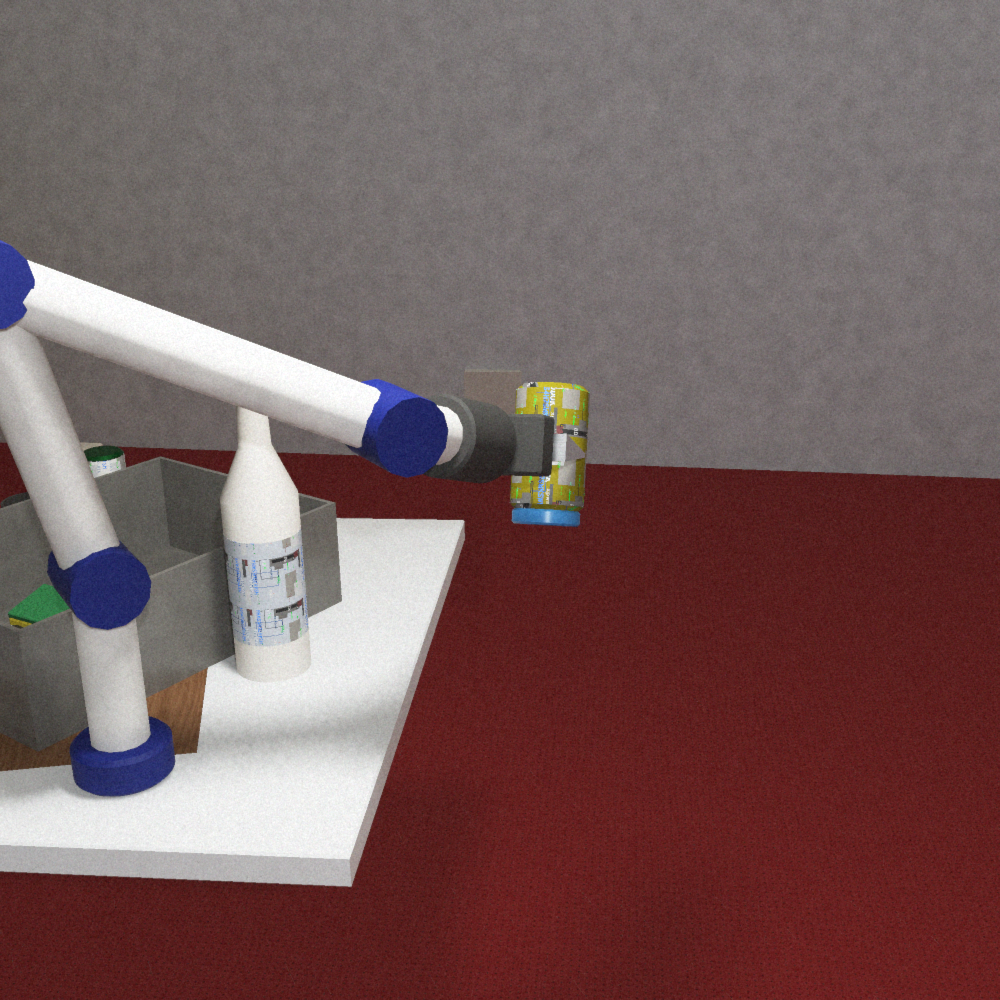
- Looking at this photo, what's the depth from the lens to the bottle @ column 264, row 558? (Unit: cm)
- The depth of the bottle @ column 264, row 558 is 124 cm.
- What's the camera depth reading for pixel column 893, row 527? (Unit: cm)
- The scene depth at pixel column 893, row 527 is 390 cm.
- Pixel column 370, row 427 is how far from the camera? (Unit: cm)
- In this image, the depth of pixel column 370, row 427 is roughly 102 cm.
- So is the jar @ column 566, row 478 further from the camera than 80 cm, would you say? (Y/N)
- Y.
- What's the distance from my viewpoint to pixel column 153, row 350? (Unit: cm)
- Pixel column 153, row 350 is at a depth of 97 cm.
